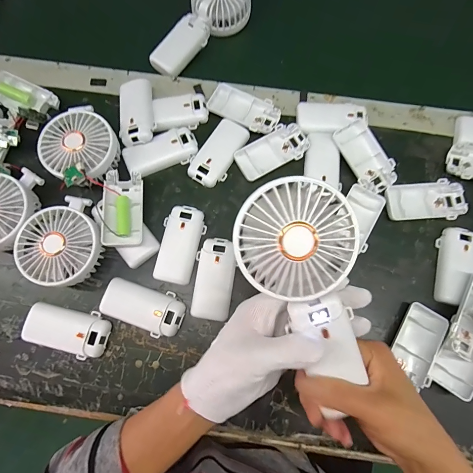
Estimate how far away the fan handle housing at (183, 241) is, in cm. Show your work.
Edge pixels: (189, 206), (172, 283)
Actual size ~ 9.5 cm
Size in pixels = sqrt((189 - 172)**2 + (283 - 206)**2) = 79 px
Focal length ~ 300 px
Depth = focal length * actual size / size in pixels = 300 * 9.5 / 79 = 36.1 cm
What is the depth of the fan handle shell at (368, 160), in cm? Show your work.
Edge pixels: (347, 126), (387, 188)
Actual size ~ 9.4 cm
Size in pixels = sqrt((387 - 347)**2 + (188 - 126)**2) = 74 px
Depth = focal length * actual size / size in pixels = 300 * 9.4 / 74 = 38.1 cm
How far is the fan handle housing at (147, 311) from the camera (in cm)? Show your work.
Edge pixels: (105, 290), (181, 325)
Actual size ~ 9.6 cm
Size in pixels = sqrt((181 - 105)**2 + (325 - 290)**2) = 84 px
Depth = focal length * actual size / size in pixels = 300 * 9.6 / 84 = 34.3 cm
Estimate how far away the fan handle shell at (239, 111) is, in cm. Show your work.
Edge pixels: (212, 93), (277, 124)
Actual size ~ 9.6 cm
Size in pixels = sqrt((277 - 212)**2 + (124 - 93)**2) = 72 px
Depth = focal length * actual size / size in pixels = 300 * 9.6 / 72 = 40.0 cm
